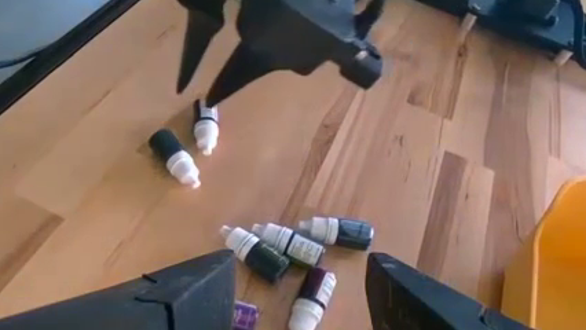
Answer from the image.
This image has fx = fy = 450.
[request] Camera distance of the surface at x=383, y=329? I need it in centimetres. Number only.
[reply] 9.4
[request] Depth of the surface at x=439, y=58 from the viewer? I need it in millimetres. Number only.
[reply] 468
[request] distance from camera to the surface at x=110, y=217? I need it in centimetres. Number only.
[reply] 28.2
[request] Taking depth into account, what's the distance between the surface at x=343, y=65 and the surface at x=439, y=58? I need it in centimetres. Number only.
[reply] 21.5
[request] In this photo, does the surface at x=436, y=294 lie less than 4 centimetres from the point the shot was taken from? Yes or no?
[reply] no
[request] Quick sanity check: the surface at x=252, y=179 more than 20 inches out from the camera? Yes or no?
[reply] no
